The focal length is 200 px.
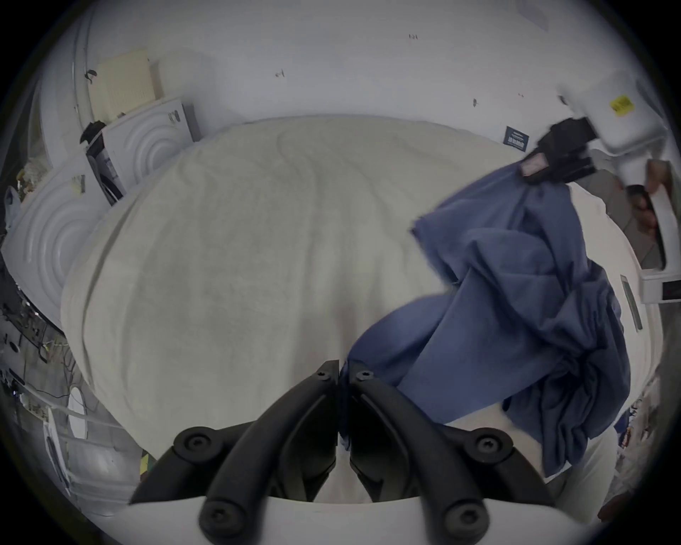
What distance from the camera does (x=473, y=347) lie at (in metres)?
0.131

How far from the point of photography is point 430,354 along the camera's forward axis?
12.9 cm

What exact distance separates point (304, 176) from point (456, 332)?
0.989ft

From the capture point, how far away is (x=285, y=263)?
0.197m

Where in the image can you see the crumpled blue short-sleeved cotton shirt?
[515,295]

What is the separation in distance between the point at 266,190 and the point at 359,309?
0.777 ft

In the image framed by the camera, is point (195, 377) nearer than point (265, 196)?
Yes

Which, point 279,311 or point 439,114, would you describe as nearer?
point 279,311

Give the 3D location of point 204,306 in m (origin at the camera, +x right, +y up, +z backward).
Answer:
(-0.135, -0.033, -0.169)

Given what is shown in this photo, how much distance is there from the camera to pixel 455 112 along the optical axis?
68.9 centimetres

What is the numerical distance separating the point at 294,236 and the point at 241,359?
138mm

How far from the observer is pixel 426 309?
0.521 ft

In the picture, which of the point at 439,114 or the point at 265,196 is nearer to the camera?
the point at 265,196

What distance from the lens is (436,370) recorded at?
12.3 centimetres

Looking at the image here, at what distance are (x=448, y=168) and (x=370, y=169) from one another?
0.173m

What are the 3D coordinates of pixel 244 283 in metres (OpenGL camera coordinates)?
(-0.095, -0.010, -0.184)

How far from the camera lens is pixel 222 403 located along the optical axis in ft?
0.389

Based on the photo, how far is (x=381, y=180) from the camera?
0.288 m
